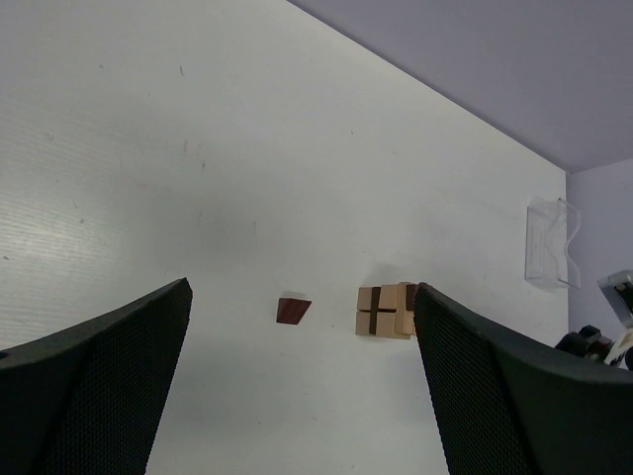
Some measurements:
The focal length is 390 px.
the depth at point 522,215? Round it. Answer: 30 inches, roughly.
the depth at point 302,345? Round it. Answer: 18 inches, roughly.
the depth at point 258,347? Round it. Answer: 17 inches, roughly.
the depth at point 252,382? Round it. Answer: 17 inches, roughly.
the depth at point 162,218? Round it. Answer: 16 inches, roughly.
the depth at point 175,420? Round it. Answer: 15 inches, roughly.
